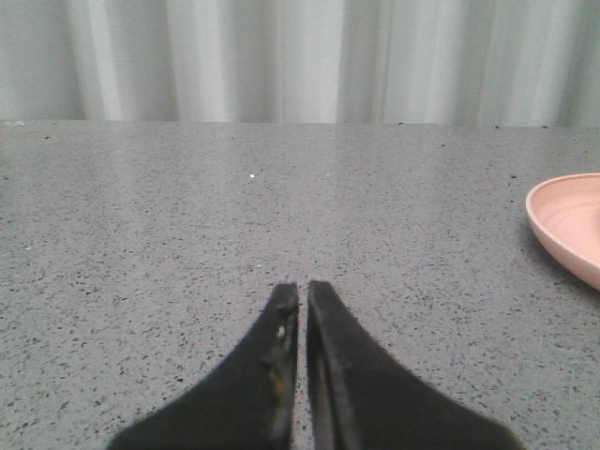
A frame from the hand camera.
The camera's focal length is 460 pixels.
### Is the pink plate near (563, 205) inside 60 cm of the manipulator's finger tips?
yes

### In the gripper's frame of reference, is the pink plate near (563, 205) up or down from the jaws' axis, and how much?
5.4 cm down

